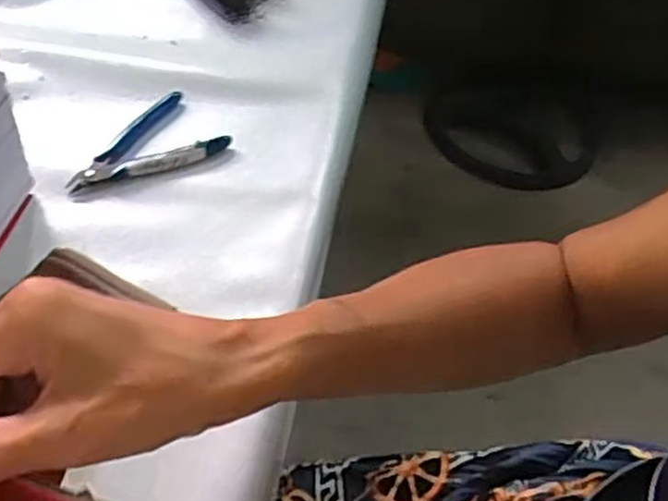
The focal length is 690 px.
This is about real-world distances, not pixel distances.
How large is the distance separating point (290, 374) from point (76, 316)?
0.266 ft

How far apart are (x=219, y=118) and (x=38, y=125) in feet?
0.48

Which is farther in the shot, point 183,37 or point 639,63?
point 639,63

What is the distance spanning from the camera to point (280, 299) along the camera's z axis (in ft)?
1.42

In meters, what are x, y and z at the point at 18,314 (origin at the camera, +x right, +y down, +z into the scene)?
(-0.106, 0.022, 0.221)

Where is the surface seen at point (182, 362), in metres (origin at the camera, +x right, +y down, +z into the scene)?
(-0.052, 0.037, 0.233)

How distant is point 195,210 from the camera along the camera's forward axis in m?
0.46

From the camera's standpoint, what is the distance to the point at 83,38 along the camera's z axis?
1.815 ft

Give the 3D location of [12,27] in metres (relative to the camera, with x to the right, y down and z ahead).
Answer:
(-0.275, -0.190, 0.540)

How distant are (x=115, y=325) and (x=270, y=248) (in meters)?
0.23

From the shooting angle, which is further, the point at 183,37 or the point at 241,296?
the point at 183,37

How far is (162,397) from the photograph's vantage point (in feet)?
0.75

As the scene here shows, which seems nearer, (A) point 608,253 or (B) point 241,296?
(A) point 608,253

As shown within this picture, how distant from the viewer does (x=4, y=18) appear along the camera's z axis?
0.55 meters

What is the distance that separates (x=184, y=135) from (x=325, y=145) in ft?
0.35

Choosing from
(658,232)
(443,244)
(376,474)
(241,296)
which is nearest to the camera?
(658,232)

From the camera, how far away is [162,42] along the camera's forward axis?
564mm

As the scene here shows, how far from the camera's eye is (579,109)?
6.194 ft

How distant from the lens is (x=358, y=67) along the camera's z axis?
0.58 m

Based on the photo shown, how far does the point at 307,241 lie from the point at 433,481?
0.20m

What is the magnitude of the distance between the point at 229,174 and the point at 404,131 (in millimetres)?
1384

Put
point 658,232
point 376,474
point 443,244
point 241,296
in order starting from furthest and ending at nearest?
point 443,244 → point 376,474 → point 241,296 → point 658,232

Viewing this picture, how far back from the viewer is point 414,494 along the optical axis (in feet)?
1.72
